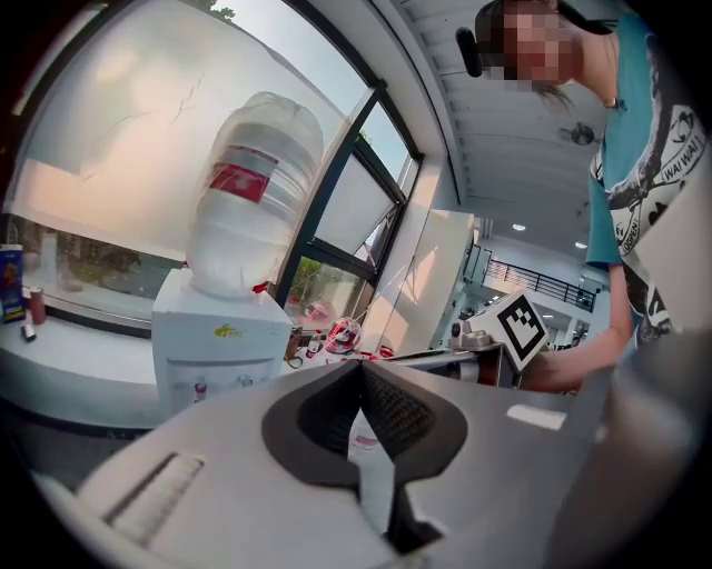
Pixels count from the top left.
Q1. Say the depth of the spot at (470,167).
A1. 1.71 m

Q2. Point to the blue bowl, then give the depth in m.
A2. not visible

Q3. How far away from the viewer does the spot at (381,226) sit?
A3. 1.65 m

